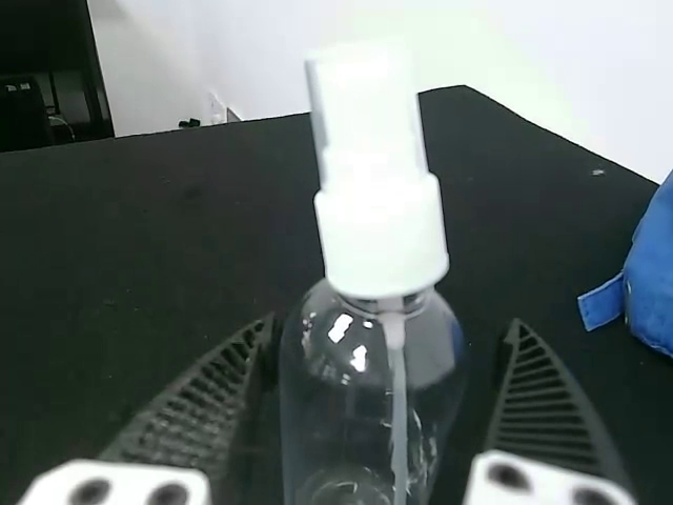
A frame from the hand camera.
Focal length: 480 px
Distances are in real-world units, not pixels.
Pixel (140, 82) and pixel (495, 223) are 147.7 cm apart.
Relative to the camera, pixel (495, 223) sits at a depth of 29.3 cm.
From pixel (163, 121) to pixel (450, 177) it is 141.7 cm.
The straight-line distance between pixel (533, 320) and pixel (513, 61) is 36.9 cm.
The range from the camera to pixel (140, 82) is 149.8 cm.
